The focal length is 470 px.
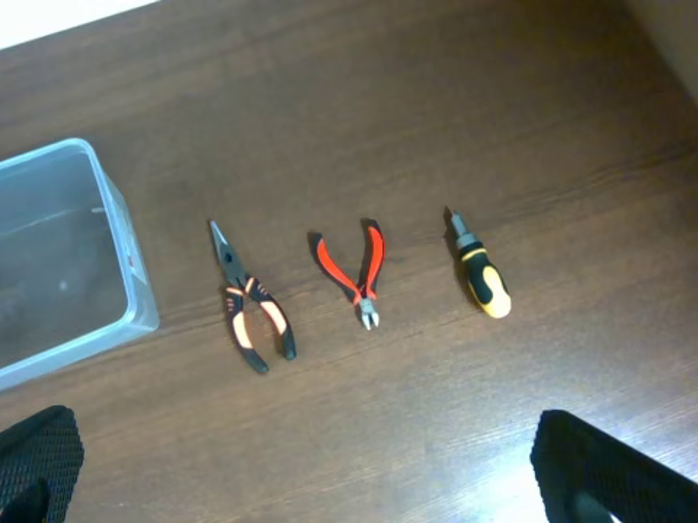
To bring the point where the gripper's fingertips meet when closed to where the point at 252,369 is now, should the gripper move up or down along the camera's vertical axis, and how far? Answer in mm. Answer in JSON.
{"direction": "down", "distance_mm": 72}

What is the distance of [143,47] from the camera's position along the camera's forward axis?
56.0 cm

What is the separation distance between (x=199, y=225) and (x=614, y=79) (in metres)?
0.508

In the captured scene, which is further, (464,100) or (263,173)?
(464,100)

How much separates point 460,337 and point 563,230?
0.163 metres

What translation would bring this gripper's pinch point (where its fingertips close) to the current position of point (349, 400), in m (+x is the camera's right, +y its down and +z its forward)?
(0.009, 0.099, 0.361)

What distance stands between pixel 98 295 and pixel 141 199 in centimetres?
11.4

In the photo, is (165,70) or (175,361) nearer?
(175,361)

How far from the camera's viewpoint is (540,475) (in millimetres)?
97

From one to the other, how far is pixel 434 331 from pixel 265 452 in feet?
0.656

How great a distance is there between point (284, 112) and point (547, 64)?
1.041 feet

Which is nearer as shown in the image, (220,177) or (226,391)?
(226,391)

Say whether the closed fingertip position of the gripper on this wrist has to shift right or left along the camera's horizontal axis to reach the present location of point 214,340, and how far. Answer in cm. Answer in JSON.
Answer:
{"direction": "left", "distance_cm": 12.6}

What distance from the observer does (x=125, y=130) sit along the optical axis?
20.68 inches

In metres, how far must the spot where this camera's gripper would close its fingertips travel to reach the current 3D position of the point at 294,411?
0.374

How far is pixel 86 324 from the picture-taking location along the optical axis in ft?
1.507

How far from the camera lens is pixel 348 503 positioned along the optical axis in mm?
429

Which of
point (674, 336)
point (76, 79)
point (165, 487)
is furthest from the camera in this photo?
point (76, 79)

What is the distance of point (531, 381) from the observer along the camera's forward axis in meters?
0.471

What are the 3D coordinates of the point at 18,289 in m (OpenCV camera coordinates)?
(-0.349, 0.030, 0.465)

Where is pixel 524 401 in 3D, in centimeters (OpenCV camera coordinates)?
(16.5, 13.4, 46.5)

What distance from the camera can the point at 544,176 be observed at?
1.757 ft

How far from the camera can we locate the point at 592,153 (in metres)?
0.547

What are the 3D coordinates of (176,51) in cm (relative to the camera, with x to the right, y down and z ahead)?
(-21.2, -25.8, 56.0)

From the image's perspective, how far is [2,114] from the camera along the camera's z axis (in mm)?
524

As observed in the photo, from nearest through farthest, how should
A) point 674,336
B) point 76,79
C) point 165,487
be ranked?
point 165,487 → point 674,336 → point 76,79

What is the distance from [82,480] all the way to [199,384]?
0.138 metres
